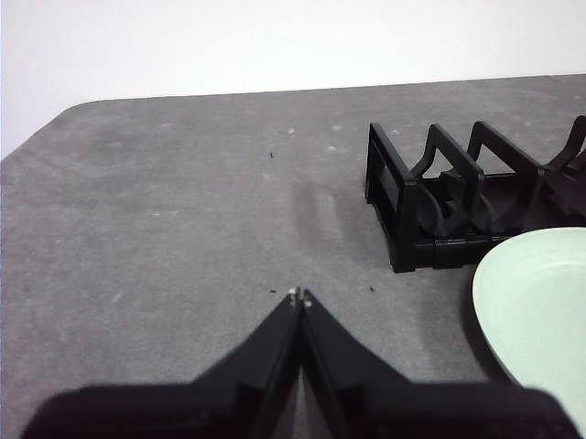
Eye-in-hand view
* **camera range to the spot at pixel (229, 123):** 600mm
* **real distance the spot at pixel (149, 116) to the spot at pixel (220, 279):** 411mm
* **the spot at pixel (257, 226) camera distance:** 376mm
